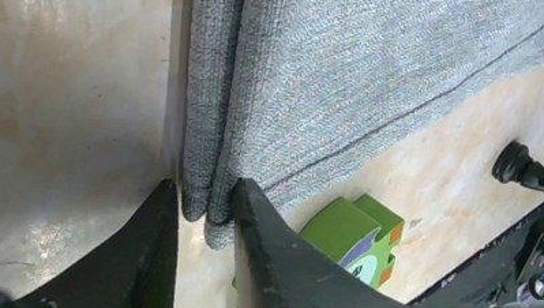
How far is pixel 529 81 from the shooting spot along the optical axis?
305mm

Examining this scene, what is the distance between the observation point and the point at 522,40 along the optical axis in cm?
25.2

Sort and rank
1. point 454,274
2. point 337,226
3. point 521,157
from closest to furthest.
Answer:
point 337,226, point 521,157, point 454,274

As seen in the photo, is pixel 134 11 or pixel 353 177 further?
pixel 353 177

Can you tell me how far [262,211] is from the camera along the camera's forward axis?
0.119 metres

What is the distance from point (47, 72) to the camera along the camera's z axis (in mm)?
107

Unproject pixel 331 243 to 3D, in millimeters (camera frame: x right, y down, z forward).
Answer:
(20, 30, 209)

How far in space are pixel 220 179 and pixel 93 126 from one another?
0.040 meters

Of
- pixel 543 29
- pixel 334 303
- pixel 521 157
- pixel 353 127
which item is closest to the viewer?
pixel 334 303

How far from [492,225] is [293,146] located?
0.903 ft

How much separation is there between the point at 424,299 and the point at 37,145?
1.025 ft

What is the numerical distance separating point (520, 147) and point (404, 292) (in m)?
0.101

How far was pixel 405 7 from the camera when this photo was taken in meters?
0.177

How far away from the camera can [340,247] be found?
208mm

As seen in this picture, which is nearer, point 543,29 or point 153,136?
point 153,136

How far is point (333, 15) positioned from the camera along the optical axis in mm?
154

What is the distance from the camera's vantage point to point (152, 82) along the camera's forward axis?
0.127m

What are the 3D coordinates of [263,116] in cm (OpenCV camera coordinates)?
(-0.2, -1.0, 14.9)

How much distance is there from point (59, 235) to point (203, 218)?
0.153 feet

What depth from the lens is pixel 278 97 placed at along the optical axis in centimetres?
15.1

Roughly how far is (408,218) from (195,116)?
0.173 metres

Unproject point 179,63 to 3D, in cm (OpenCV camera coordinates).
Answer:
(-2.1, -2.0, 13.0)

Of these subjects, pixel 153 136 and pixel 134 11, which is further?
pixel 153 136
